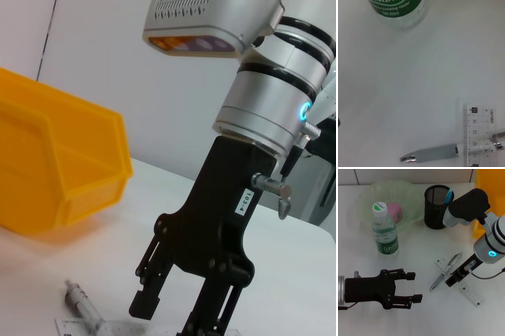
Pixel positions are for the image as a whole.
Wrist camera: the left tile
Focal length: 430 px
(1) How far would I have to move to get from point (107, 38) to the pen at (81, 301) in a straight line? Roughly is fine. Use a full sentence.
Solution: A string stretched from point (107, 38) to the pen at (81, 301) would measure 58 cm.
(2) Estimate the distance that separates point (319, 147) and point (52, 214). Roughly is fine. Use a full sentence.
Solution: Point (52, 214) lies at a distance from point (319, 147) of about 170 cm.
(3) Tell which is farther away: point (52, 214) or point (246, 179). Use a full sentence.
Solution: Of point (52, 214) and point (246, 179), the one sitting further away is point (52, 214).
